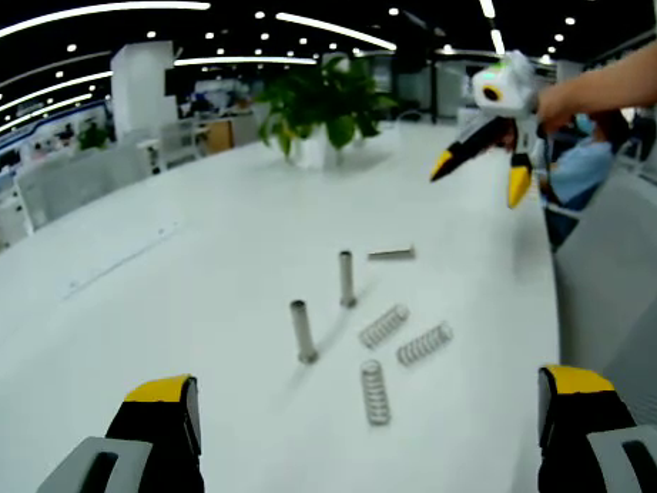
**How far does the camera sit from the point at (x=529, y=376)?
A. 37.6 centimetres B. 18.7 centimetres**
B

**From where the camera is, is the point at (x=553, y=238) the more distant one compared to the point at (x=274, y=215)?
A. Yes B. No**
A

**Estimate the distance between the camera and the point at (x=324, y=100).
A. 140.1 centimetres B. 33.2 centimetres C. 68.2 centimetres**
C

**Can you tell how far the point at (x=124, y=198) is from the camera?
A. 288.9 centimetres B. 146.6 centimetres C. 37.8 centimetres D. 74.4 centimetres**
D

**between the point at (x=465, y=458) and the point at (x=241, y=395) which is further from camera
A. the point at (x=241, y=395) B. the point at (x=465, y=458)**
A

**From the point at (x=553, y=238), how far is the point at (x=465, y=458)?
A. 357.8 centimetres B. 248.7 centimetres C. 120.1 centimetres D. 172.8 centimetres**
C

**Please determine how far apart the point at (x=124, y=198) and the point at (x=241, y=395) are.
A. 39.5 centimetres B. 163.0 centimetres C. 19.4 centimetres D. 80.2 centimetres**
D

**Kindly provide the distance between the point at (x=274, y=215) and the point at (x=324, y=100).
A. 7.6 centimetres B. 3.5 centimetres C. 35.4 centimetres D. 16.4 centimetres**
C

